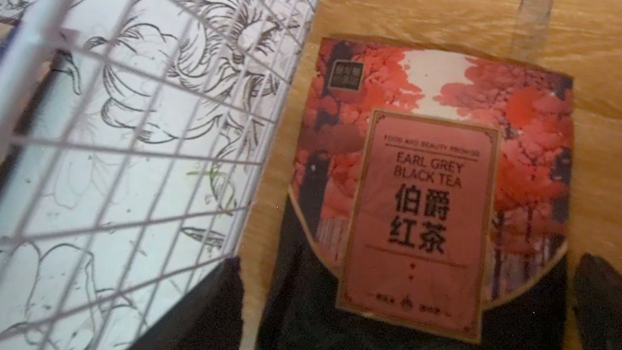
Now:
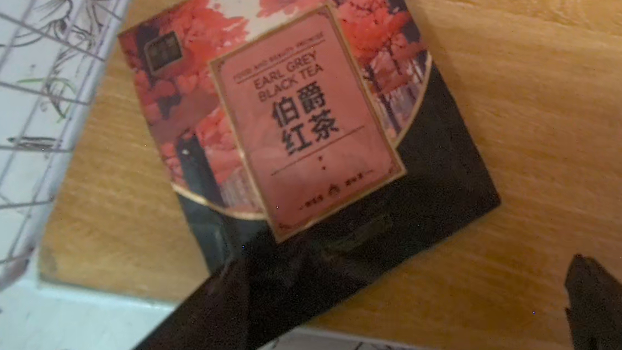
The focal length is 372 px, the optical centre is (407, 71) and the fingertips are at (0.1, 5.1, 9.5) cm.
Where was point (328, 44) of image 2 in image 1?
[478, 167]
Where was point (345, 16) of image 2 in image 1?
[508, 153]
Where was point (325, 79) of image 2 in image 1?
[458, 197]
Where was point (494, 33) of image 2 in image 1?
out of view
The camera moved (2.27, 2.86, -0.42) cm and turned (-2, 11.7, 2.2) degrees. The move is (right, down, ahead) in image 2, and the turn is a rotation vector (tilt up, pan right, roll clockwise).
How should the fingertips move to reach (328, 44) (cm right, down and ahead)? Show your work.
Match in image 1: (478, 167)
Lens distortion: small
With the camera's turn undone = (478, 167) rotated by (2, -11.7, -2.2) degrees = (404, 150)
Parallax in y = 150 - 44 = 106 px
Pixels from centre = 150 - 71 = 79 px
Depth = (focal length * move down - pixels from centre * move ahead) / parallax = (372 * 2.86 - 79 * (-0.42)) / 106 = (1063.92 - (-33.18)) / 106 = 1097.1 / 106 = 10.3 cm
Right of the camera = (x - centre x) * depth / focal length = (328 - 407) * 10.3 / 372 = -2.2 cm
Down from the camera = (y - centre y) * depth / focal length = (44 - 71) * 10.3 / 372 = -0.7 cm
Offset = (right, down, depth) - fingertips = (-2.2, -0.7, 10.3) - (0.1, 5.1, 9.5) = (-2.3, -5.8, 0.8) cm
Between the fingers? no
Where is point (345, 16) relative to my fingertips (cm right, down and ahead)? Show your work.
Match in image 1: (508, 153)
Lens distortion: small, but non-square pixels can throw off triangulation
Depth: about 11.0 cm
Right of the camera = (x - centre x) * depth / focal length = (345 - 407) * 11.0 / 372 = -1.8 cm
Down from the camera = (y - centre y) * depth / focal length = (16 - 71) * 11.0 / 372 = -1.6 cm
Offset = (right, down, depth) - fingertips = (-1.8, -1.6, 11.0) - (0.1, 5.1, 9.5) = (-1.9, -6.7, 1.5) cm
Between the fingers? no
